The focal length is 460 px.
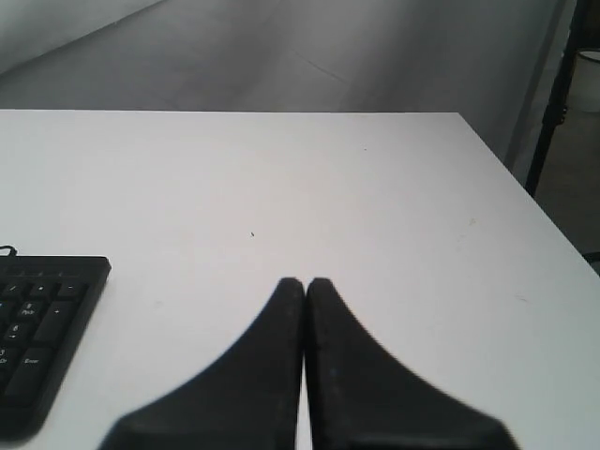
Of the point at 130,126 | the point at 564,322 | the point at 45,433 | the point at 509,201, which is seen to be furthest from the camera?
the point at 130,126

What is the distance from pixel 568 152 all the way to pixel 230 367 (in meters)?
2.584

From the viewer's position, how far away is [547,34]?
0.895 meters

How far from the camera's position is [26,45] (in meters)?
0.843

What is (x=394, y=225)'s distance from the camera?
0.458 meters

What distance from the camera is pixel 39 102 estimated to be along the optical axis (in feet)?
2.973

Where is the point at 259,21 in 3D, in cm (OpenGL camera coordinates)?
(-7.3, 34.0, -85.0)

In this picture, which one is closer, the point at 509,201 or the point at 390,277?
the point at 390,277

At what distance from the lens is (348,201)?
491 millimetres

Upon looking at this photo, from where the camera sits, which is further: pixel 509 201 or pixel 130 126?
pixel 130 126

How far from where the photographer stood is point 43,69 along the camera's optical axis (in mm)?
872

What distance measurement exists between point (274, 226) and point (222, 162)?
14.0cm

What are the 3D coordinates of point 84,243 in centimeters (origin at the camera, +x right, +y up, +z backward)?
(-19.3, -3.3, -42.0)

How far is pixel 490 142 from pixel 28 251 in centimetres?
91.5

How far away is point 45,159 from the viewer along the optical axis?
0.541 metres

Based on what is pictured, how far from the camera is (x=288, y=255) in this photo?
16.33 inches

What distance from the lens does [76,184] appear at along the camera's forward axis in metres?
0.499

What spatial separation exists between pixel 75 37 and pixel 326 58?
0.461 metres

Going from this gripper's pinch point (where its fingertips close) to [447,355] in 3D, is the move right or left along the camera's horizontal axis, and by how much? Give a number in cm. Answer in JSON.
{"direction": "right", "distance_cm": 10.4}

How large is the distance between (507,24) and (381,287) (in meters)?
0.715

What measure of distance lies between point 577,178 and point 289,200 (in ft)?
6.627

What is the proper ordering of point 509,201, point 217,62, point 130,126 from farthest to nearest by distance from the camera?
point 217,62
point 130,126
point 509,201

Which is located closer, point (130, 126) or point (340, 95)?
point (130, 126)

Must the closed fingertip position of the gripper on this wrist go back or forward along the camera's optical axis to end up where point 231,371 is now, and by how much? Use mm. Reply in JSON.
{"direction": "back", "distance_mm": 49}

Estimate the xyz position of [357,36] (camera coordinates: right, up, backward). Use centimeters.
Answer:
(10.9, 31.9, -86.9)

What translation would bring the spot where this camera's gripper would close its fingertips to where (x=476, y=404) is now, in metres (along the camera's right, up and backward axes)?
(0.113, -0.094, -0.181)

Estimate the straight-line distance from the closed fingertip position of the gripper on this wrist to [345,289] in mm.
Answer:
268
